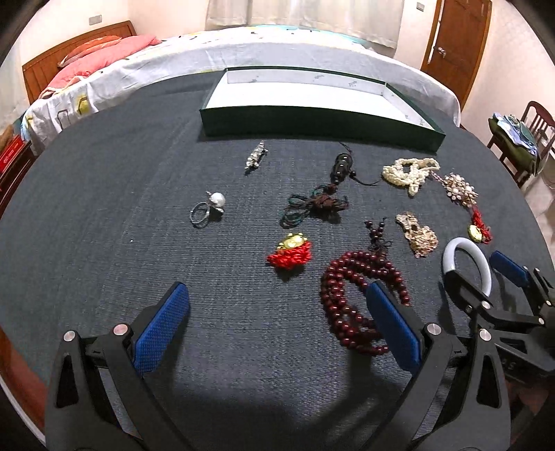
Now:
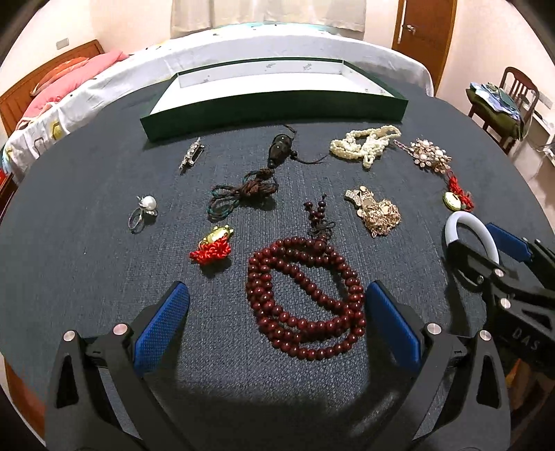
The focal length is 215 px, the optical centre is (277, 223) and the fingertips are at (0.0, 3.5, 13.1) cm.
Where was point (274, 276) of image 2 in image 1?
[344, 284]
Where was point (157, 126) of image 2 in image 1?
[216, 121]
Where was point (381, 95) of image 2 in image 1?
[423, 127]
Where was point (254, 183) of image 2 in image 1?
[326, 197]
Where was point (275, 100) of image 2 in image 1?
[333, 117]
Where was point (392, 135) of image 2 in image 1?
[432, 168]
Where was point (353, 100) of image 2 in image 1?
[401, 129]
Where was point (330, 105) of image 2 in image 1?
[380, 131]
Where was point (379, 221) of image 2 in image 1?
[423, 245]
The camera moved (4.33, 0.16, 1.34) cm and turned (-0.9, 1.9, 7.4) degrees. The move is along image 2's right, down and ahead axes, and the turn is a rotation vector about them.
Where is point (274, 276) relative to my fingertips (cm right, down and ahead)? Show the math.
In image 1: (344, 284)
Lens distortion: small
With the camera's turn undone = (344, 284) rotated by (0.9, -1.9, -7.4) degrees = (343, 271)
Parallax in x = 343 - 274 = 69 px
Pixels from centre = 343 - 277 = 66 px
Depth = (focal length · move right - pixels from centre · move ahead) / parallax = (215 · 4.33 - 66 · 1.34) / 69 = (930.95 - 88.44) / 69 = 842.51 / 69 = 12.2 cm
Right of the camera = (x - centre x) · depth / focal length = (274 - 277) · 12.2 / 215 = -0.2 cm
Down from the camera = (y - centre y) · depth / focal length = (276 - 223) · 12.2 / 215 = 3.0 cm
Offset = (right, down, depth) - fingertips = (-0.2, 3.0, 12.2) - (0.0, 3.5, 13.1) = (-0.2, -0.5, -0.9) cm
Is that point where the fingertips would close? yes
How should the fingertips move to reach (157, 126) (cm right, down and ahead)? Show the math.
In image 1: (216, 121)
Lens distortion: too large to triangulate
Depth by eye ≈ 18.4 cm
Right of the camera ≈ -12.8 cm
Down from the camera ≈ -10.3 cm
Offset = (right, down, depth) - fingertips = (-12.8, -10.3, 18.4) - (0.0, 3.5, 13.1) = (-12.8, -13.8, 5.3) cm
Is that point where the fingertips would close? no
